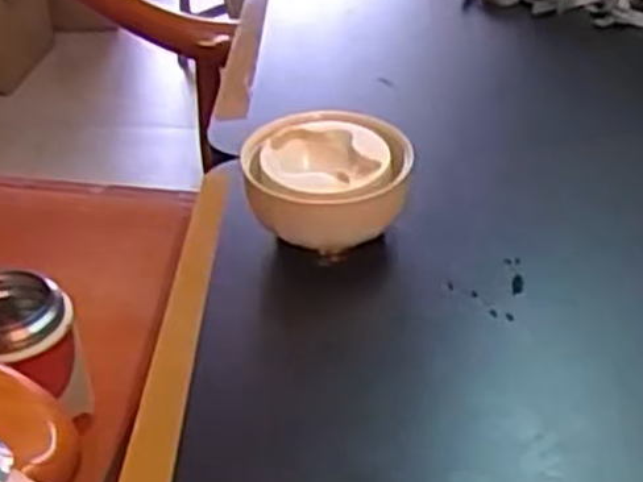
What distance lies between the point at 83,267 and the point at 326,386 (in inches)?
29.30

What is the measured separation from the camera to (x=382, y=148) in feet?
1.772

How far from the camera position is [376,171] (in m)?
0.532

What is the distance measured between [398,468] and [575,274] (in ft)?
0.568

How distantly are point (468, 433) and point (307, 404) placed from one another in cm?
7.6

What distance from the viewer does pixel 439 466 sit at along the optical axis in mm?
414

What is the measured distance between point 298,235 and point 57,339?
12.34 inches

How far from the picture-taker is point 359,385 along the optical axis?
461 millimetres

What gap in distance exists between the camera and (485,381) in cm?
46.1

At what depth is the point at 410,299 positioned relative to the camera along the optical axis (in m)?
0.511

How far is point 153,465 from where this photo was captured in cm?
49.6

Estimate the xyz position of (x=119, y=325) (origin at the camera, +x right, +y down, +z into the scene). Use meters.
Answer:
(-0.234, 0.100, 1.163)

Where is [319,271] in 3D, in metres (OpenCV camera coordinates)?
(-0.001, 0.017, 0.537)

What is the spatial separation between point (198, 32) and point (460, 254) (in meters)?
0.531

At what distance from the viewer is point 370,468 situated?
1.366ft

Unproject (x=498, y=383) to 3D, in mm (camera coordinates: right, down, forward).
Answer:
(84, 68, 459)

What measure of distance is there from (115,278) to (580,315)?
0.748m

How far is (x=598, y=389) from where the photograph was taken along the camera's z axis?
0.455 metres
